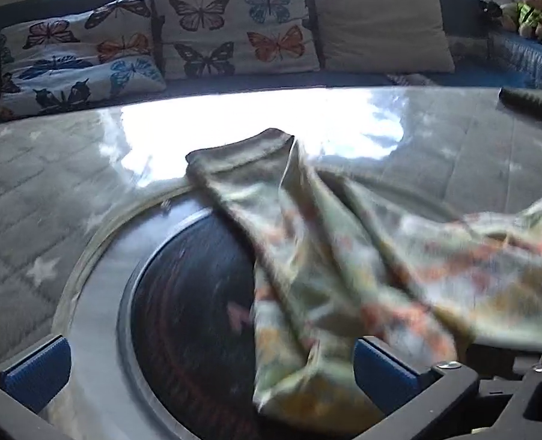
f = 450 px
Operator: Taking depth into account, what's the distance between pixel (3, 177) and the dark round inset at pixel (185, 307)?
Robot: Measured in 3D, the distance from pixel (3, 177) to the dark round inset at pixel (185, 307) is 255 millimetres.
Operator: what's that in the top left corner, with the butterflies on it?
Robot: It's a white cushion printed with butterflies.
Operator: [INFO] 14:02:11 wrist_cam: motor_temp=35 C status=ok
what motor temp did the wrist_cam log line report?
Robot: The log line reported a motor temp of 35 C.
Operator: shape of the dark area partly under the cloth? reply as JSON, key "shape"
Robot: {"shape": "circle"}
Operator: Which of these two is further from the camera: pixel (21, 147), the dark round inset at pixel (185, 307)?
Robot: Comparing the dark round inset at pixel (185, 307) and pixel (21, 147), the more distant object is pixel (21, 147).
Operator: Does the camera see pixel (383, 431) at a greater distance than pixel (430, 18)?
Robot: no
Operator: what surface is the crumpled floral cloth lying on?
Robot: a grey, star-patterned tabletop
